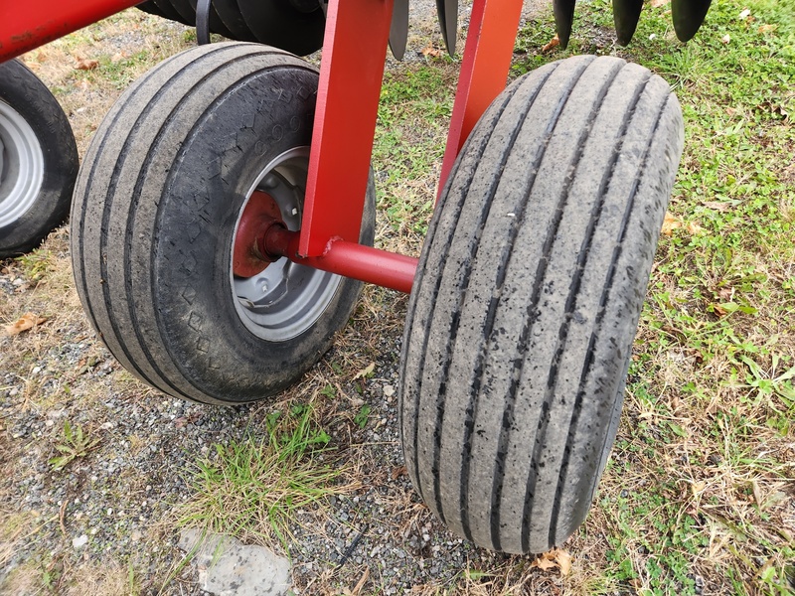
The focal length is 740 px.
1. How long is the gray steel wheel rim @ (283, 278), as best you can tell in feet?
1.3 ft.
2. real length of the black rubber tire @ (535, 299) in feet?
2.2 ft.
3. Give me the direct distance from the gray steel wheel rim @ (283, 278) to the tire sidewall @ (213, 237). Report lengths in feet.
1.0 ft.
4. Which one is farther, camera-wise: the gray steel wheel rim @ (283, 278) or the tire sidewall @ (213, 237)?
The gray steel wheel rim.
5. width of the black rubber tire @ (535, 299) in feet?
1.0 ft.
